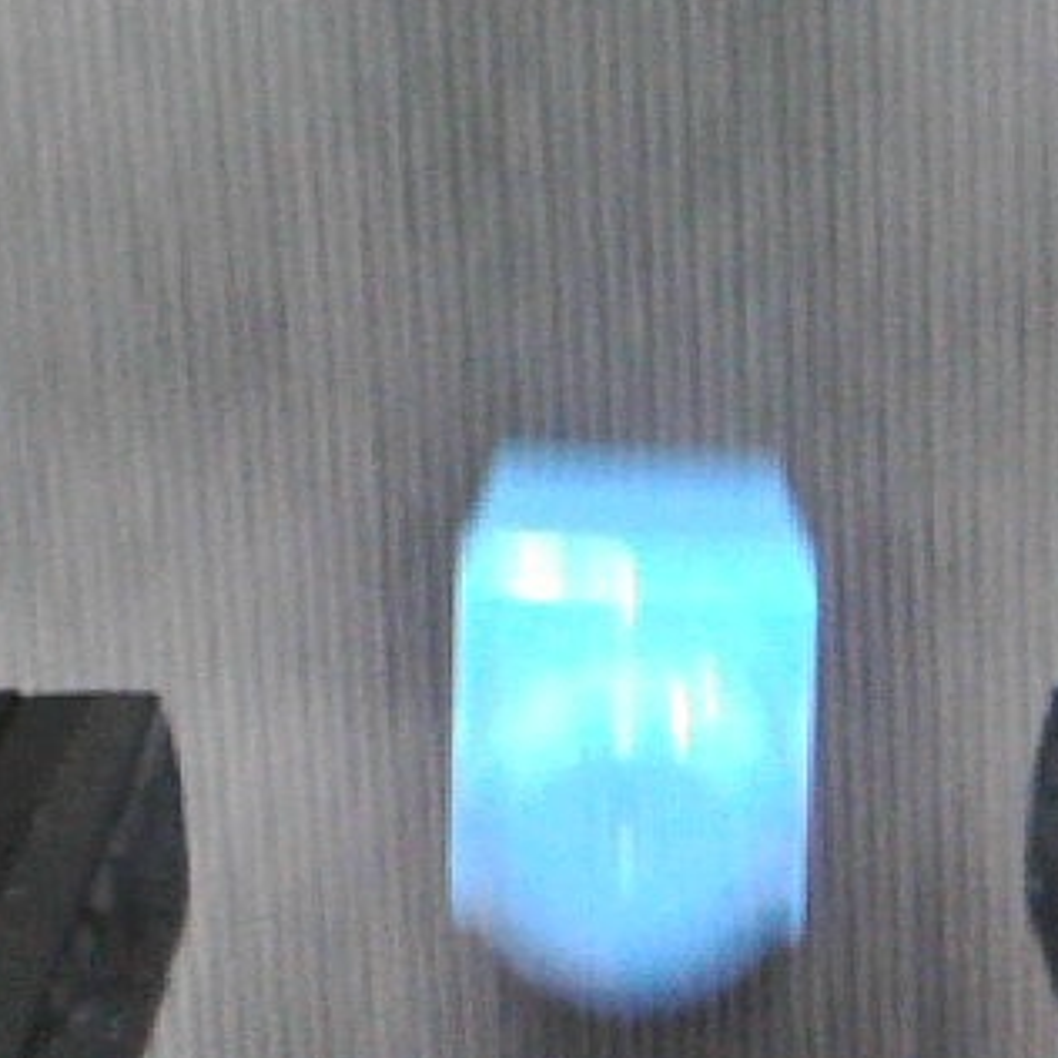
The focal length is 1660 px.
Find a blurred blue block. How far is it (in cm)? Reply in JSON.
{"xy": [634, 748], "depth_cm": 13.8}
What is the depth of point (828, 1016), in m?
0.184
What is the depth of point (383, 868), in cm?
18.4
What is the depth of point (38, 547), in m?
0.182
